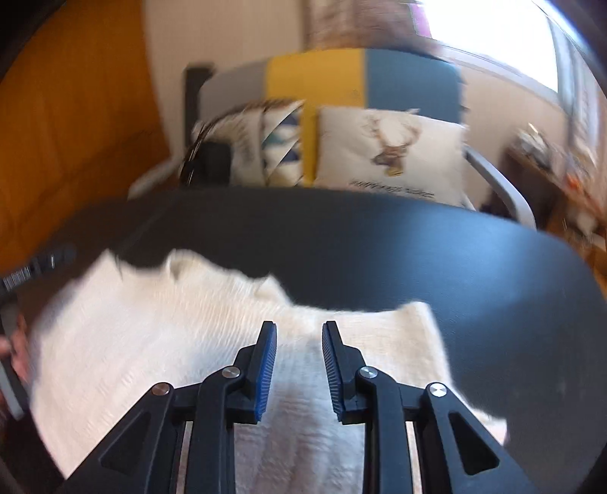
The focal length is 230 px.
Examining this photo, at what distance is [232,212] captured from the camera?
35.7 cm

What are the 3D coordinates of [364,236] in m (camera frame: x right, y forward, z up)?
(0.078, 0.276, 0.034)

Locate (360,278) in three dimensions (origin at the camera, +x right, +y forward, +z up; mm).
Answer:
(60, 227, -14)

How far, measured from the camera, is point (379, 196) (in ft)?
1.14

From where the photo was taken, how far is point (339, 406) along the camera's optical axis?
6.9 centimetres

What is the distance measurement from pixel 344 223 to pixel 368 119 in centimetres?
54.6

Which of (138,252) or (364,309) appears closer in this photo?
(364,309)

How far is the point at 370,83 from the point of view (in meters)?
0.63

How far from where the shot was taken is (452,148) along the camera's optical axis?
0.57 m

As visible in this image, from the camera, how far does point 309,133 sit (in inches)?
30.36

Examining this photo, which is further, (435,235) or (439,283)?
(435,235)

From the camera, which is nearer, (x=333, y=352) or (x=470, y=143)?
(x=333, y=352)

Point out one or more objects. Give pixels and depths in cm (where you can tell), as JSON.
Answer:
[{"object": "cream knitted garment", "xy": [152, 342], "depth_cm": 15.9}, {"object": "chair", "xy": [360, 72], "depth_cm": 61.8}, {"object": "deer-print cushion", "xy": [391, 148], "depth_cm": 61.9}, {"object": "orange wall", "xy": [76, 133]}, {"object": "black table", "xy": [379, 243], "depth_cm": 26.2}]

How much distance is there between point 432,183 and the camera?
62.7 centimetres

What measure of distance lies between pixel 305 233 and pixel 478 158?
70.5cm

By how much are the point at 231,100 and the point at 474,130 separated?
3.797ft

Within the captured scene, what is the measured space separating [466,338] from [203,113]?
4.021ft

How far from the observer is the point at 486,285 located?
0.19 meters
